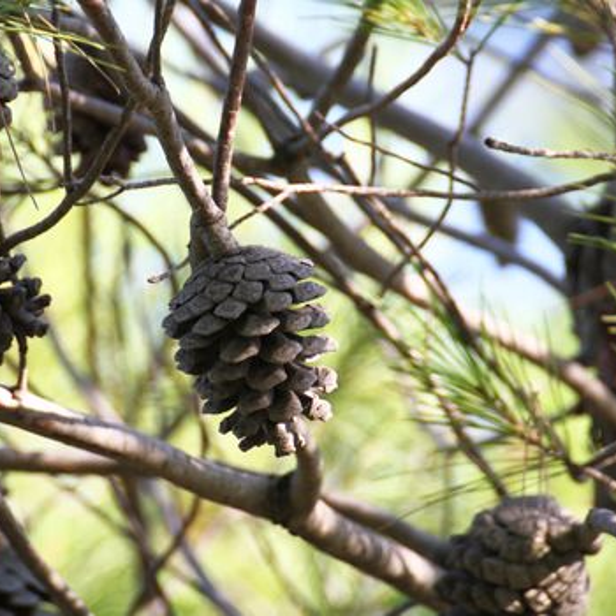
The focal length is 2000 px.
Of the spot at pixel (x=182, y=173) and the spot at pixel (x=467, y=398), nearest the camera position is the spot at pixel (x=182, y=173).
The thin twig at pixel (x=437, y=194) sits 34 inches from the camera.
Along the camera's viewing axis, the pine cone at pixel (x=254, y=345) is 31 inches out.
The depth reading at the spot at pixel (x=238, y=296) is 30 inches.
